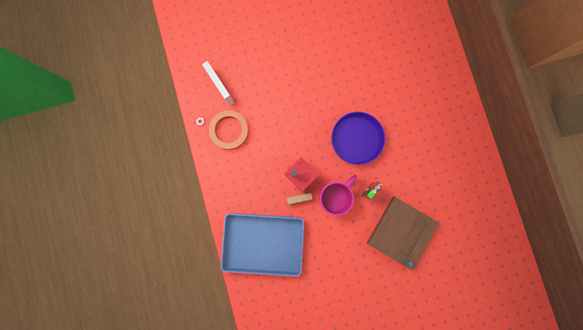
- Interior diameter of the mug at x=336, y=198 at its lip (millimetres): 79
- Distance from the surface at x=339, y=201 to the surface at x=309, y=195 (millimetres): 89
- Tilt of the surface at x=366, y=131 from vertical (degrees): 90
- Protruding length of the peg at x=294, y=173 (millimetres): 60
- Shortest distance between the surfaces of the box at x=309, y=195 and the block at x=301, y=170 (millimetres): 8
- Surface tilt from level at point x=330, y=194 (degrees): 0
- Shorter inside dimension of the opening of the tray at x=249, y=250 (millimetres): 145
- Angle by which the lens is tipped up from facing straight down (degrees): 5
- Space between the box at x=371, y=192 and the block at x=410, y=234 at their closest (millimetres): 58
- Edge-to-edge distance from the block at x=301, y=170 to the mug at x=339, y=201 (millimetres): 32
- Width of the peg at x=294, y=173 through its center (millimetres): 14
